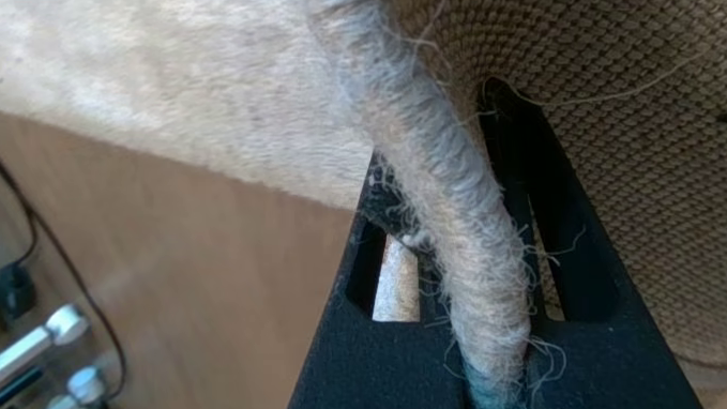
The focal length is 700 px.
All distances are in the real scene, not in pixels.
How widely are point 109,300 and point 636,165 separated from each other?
81.4 cm

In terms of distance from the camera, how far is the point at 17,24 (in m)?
0.594

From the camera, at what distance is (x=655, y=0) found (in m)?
0.148

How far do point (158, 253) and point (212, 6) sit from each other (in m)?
0.354

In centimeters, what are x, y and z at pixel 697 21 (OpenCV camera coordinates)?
(7.5, -4.1, 14.9)

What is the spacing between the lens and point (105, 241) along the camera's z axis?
2.543 feet

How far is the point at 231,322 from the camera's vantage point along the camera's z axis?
2.236 ft

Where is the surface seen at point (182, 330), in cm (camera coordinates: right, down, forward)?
(-19.2, 13.4, 77.2)

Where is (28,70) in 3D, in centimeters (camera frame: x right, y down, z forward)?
(-29.9, -12.1, 63.3)

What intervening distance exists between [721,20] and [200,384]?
0.782 m

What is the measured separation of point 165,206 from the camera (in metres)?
0.626

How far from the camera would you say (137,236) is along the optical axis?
0.705 metres

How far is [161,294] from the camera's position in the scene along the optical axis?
0.755 m

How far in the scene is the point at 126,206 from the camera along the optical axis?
0.683 meters

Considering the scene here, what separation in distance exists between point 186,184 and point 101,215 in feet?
0.696

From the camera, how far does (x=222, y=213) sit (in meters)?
0.568

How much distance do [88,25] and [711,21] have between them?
468mm
